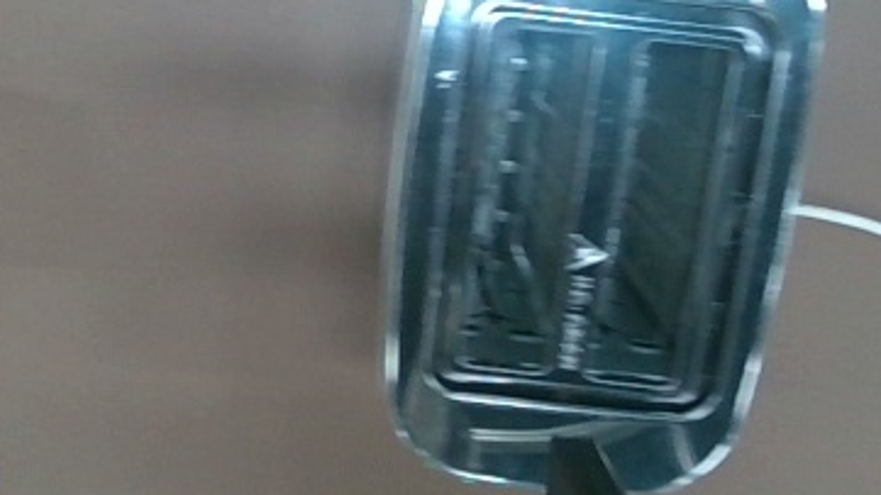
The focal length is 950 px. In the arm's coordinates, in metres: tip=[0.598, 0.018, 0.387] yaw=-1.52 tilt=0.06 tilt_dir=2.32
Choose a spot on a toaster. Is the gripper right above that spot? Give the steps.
Toaster: at (604, 184)
Spot straight below the gripper: (348, 110)
Gap right in the picture ≈ 0.106 m
Gap up in the picture ≈ -0.002 m
Picture right, in the arm's axes = (cos(yaw), sin(yaw)) = (cos(-1.52), sin(-1.52)) = (0.051, -0.999)
Picture up, in the arm's axes = (-sin(yaw), cos(yaw)) = (0.999, 0.051)
Move = gap right * picture right + gap up * picture up = 0.106 * (0.051, -0.999) + (-0.002) * (0.999, 0.051) = (0.003, -0.106) m
New position = tip + move = (0.598, 0.018) + (0.003, -0.106) = (0.601, -0.088) m
Distance to move = sqrt(0.003^2 + (-0.106)^2) = 0.106 m
Lined up (within 0.02 m)? 0.106 >= 0.02, so no
